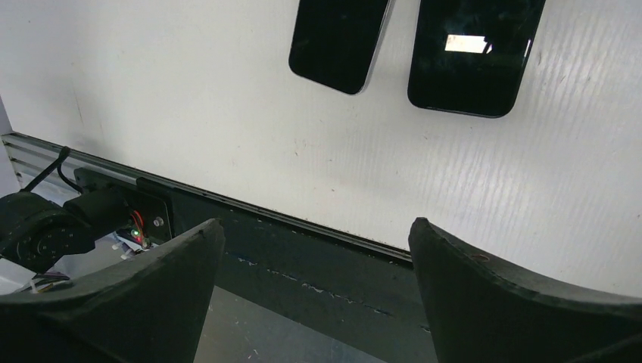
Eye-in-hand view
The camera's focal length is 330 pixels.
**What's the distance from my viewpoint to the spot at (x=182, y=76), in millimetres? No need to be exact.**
342 mm

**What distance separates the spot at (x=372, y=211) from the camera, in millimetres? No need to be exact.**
296 mm

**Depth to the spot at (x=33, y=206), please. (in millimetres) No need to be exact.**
382 mm

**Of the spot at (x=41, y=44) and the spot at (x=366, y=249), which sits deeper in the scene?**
the spot at (x=41, y=44)

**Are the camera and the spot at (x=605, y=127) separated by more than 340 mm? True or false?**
false

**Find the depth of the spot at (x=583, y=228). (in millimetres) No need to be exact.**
226 mm

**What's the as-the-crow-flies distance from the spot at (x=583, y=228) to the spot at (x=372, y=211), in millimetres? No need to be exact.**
156 mm

